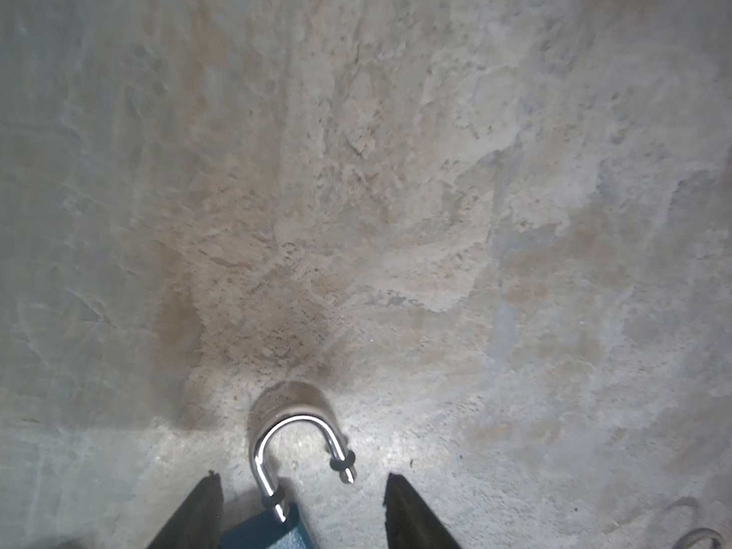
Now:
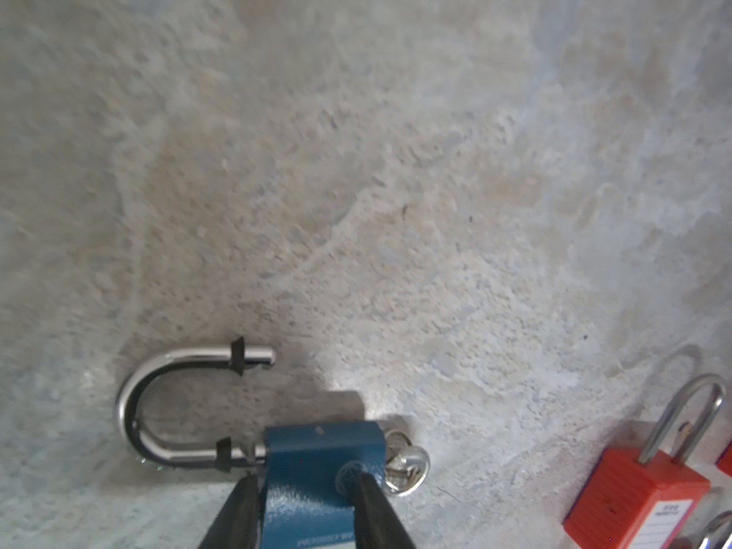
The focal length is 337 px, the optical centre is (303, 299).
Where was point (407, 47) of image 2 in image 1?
[400, 382]
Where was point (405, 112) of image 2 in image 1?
[404, 413]
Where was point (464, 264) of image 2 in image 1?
[461, 483]
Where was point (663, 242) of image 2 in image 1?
[630, 435]
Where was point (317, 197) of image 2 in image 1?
[351, 469]
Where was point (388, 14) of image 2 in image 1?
[386, 370]
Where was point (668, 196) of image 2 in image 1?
[624, 407]
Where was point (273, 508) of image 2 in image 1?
out of view
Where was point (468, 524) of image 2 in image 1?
out of view
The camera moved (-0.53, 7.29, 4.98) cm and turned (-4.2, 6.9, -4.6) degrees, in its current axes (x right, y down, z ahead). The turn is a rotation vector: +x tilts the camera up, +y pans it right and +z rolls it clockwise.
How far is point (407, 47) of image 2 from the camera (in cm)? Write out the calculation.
Match in image 1: (400, 382)
Lens distortion: small, but non-square pixels can throw off triangulation
Depth ≈ 7.5 cm
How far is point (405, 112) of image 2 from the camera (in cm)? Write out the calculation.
Match in image 1: (404, 413)
Lens distortion: small, but non-square pixels can throw off triangulation
Depth ≈ 7.9 cm
